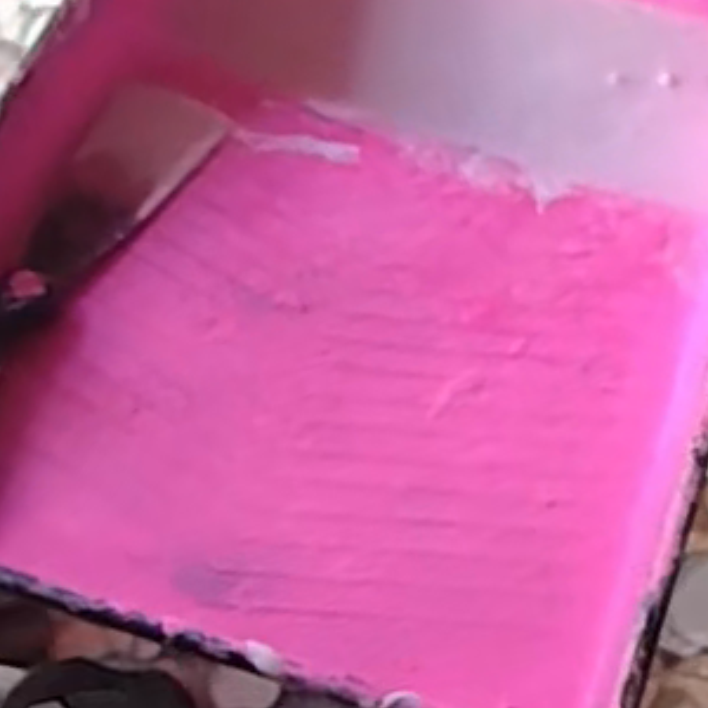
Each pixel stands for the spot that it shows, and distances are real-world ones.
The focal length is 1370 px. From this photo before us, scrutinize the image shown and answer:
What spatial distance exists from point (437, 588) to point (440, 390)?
0.079 m

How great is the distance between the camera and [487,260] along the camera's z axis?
52.3cm

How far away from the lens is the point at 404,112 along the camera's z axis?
1.932ft

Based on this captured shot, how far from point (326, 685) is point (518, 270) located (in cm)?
19.3

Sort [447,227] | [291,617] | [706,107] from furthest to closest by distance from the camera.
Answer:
[706,107]
[447,227]
[291,617]

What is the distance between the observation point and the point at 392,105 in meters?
0.589

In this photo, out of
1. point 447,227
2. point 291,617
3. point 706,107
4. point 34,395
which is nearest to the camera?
point 291,617

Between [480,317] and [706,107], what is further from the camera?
[706,107]

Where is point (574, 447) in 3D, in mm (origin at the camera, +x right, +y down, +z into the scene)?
(76, 32, 474)

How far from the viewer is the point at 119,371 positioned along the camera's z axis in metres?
0.487

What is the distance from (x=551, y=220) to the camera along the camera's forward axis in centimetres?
53.8

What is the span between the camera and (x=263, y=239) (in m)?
0.519

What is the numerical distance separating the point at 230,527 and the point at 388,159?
0.578ft

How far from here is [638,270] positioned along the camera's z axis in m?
0.525

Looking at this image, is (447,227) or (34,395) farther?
(447,227)

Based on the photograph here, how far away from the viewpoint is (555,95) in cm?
58.8

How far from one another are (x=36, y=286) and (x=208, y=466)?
0.305ft

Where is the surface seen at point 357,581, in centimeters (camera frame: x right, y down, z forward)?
(0.1, 7.4, 44.3)

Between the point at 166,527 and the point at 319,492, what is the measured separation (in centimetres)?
5.3

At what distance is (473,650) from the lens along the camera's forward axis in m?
0.425

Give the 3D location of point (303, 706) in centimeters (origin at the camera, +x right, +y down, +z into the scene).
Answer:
(-5.3, 36.9, 142.0)

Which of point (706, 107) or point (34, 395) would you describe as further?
point (706, 107)

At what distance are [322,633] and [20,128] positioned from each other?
218 mm
